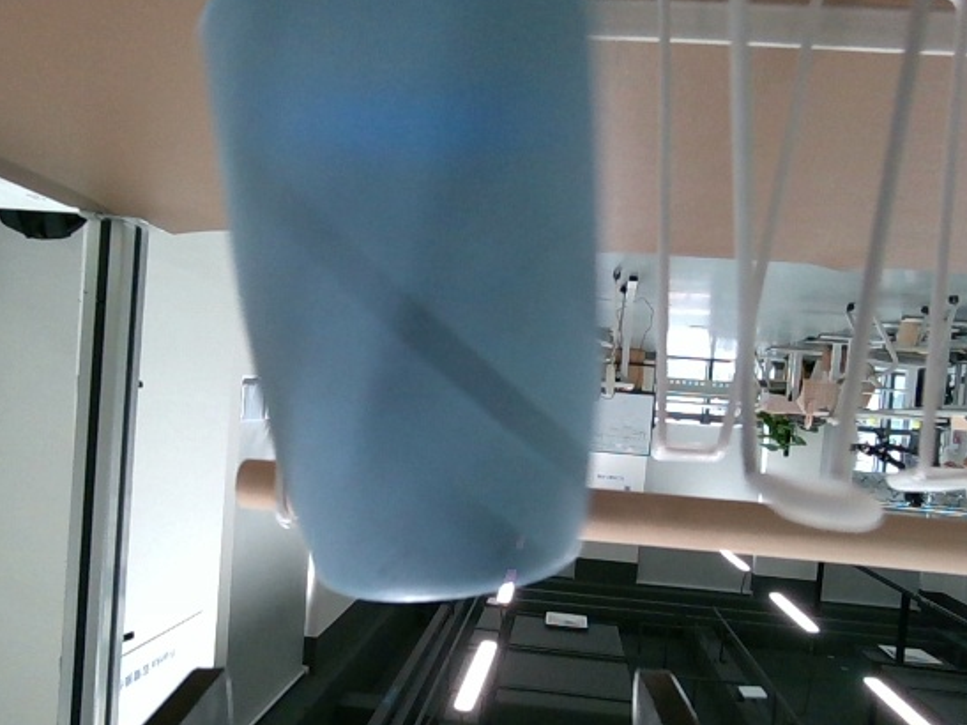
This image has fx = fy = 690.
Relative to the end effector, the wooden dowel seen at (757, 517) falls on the right.
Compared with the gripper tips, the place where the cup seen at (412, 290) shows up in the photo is higher.
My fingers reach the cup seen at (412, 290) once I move 0.000 m left, 0.088 m up and 0.045 m back.
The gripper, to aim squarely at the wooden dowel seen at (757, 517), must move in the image up.
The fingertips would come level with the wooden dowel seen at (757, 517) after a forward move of 0.010 m.
